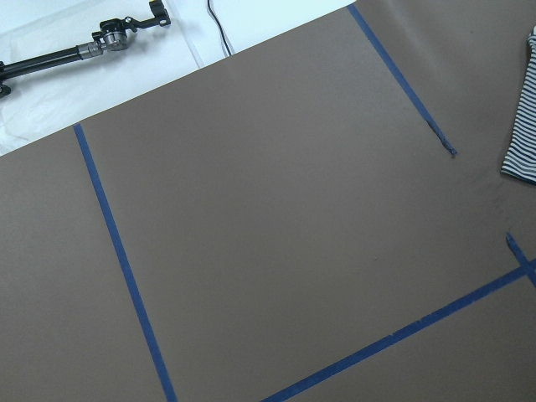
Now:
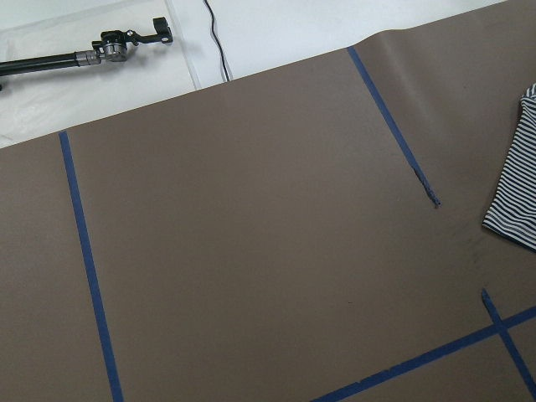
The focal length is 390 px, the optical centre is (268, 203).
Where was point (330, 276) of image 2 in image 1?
[353, 236]
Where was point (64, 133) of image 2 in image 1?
[79, 126]
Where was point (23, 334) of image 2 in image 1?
[66, 320]
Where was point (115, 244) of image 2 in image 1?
[141, 227]
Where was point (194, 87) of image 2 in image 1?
[197, 66]
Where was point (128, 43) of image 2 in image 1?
[127, 31]
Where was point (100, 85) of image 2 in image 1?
[106, 76]
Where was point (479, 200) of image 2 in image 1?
[496, 145]
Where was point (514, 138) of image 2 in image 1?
[526, 79]
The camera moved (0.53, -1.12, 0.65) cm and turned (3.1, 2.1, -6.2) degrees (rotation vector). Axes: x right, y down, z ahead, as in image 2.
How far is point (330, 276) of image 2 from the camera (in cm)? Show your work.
Same point in image 1: (353, 236)
Lens distortion: small
Corrected for the turn = (353, 236) rotated by (-3.1, -2.1, 6.2) degrees = (333, 265)
Disparity in y = 265 − 276 = -11 px
Pixels from centre = 265 − 203 = 62 px
Depth = (focal length × move down − pixels from centre × move ahead) / disparity = (390 × (-1.12) − 62 × 0.65) / (-11) = (-436.8 − 40.3) / (-11) = -477.1 / (-11) = 43.4 cm
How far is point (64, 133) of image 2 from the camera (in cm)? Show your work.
Same point in image 1: (79, 126)
Lens distortion: small
Corrected for the turn = (79, 126) rotated by (-3.1, -2.1, 6.2) degrees = (72, 126)
Disparity in x = 72 − 64 = 8 px, too small to triangulate
Depth ≈ 49.8 cm
